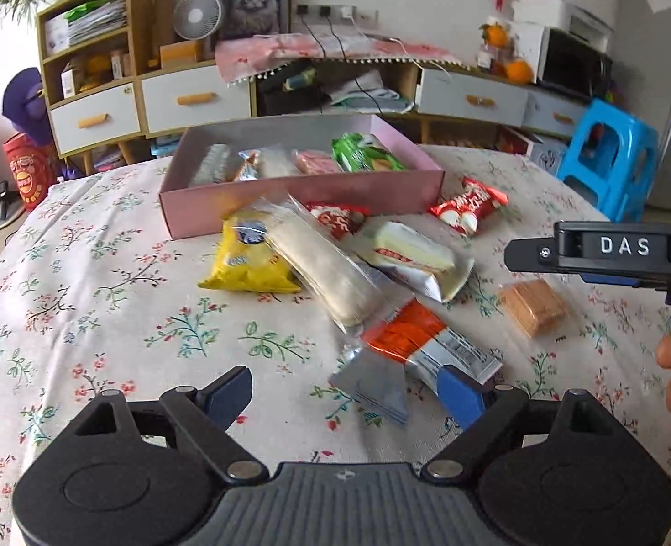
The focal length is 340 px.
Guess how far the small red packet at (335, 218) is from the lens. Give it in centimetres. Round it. Approx. 25 cm.
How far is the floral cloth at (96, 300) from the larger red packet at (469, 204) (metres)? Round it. Approx. 0.33 m.
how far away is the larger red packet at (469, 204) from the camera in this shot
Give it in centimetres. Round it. Approx. 29 cm.
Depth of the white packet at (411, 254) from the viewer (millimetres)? Approx. 244 mm.
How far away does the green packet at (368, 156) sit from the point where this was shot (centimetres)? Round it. Approx. 31 cm.
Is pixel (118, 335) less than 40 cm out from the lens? Yep.
